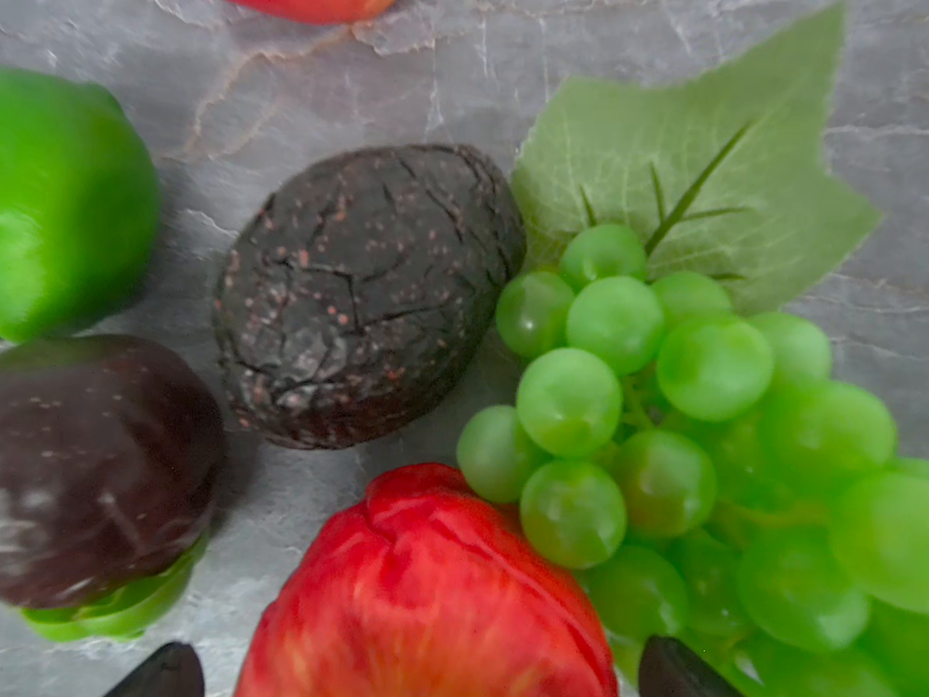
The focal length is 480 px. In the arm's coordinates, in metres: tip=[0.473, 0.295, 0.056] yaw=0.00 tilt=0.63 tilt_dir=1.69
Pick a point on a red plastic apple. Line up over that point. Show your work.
Red plastic apple: pixel (417, 632)
Where the gripper would land: (412, 663)
Gap right in the image ≈ 0.003 m
Gap up in the image ≈ 0.014 m
Image right, in the arm's axes = (cos(yaw), sin(yaw)) = (cos(0.00), sin(0.00)) = (1.000, 0.000)
Image up, in the arm's axes = (-sin(yaw), cos(yaw)) = (0.000, 1.000)
Move = gap right × image right + gap up × image up = 0.003 × (1.000, 0.000) + 0.014 × (0.000, 1.000) = (0.003, 0.014) m
Goal = tip + move = (0.473, 0.295) + (0.003, 0.014) = (0.476, 0.309) m
Distance to move = √(0.003² + 0.014²) = 0.014 m
Lined up before moving (within 0.02 m)? 0.014 < 0.02, so yes
